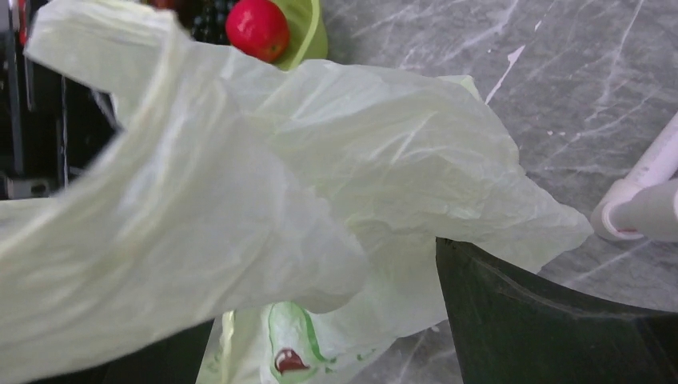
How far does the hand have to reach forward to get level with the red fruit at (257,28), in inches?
roughly 13.5 in

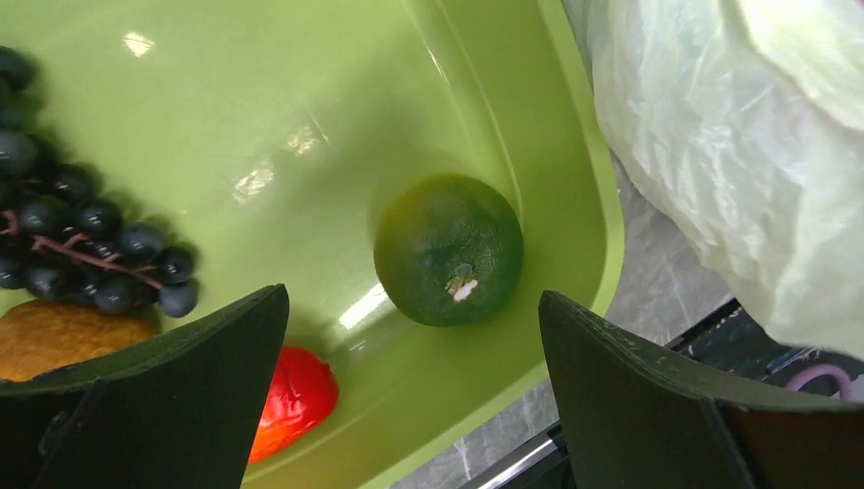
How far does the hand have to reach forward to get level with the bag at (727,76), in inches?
roughly 1.3 in

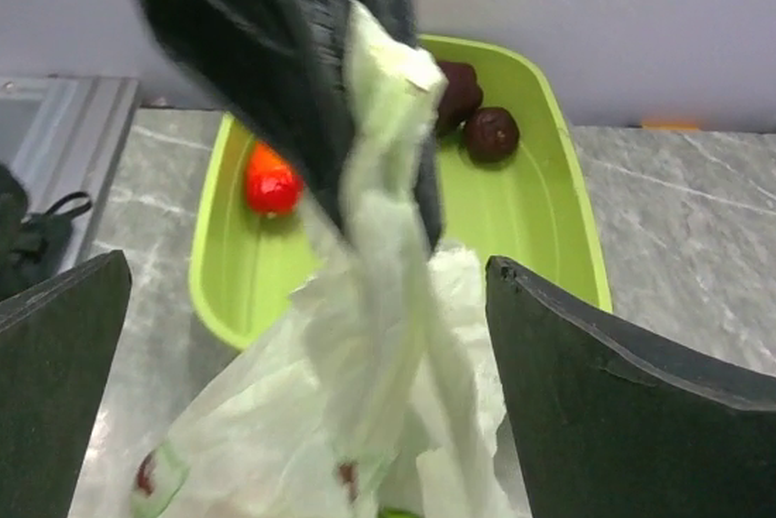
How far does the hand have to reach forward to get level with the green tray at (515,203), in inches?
roughly 10.5 in

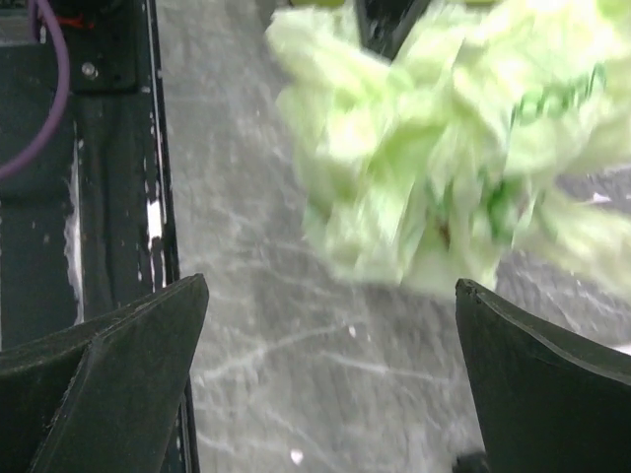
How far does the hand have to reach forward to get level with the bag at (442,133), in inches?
roughly 1.2 in

